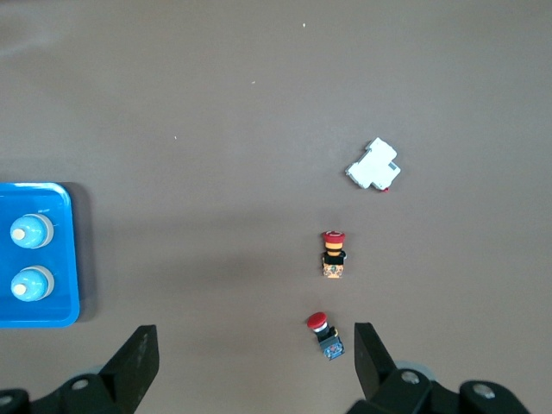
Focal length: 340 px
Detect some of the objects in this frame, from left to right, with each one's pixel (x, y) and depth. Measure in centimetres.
1. blue bottle: [30, 230], 57.4 cm
2. blue bottle: [34, 283], 57.7 cm
3. blue tray: [61, 308], 62.4 cm
4. toy figurine with red hat: [330, 344], 59.1 cm
5. toy figurine with red hat: [334, 257], 57.7 cm
6. white plastic toy: [376, 167], 55.2 cm

